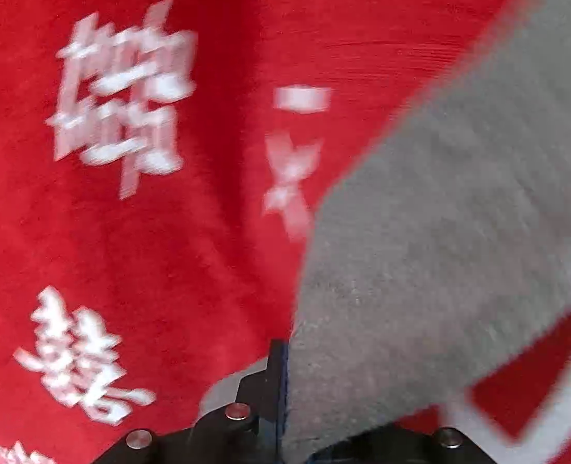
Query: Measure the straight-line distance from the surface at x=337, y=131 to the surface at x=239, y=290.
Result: 18.0 cm
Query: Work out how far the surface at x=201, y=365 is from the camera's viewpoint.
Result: 35.4 cm
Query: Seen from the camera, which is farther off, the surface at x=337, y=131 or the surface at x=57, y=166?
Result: the surface at x=57, y=166
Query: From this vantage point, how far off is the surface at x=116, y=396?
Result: 33.7 cm
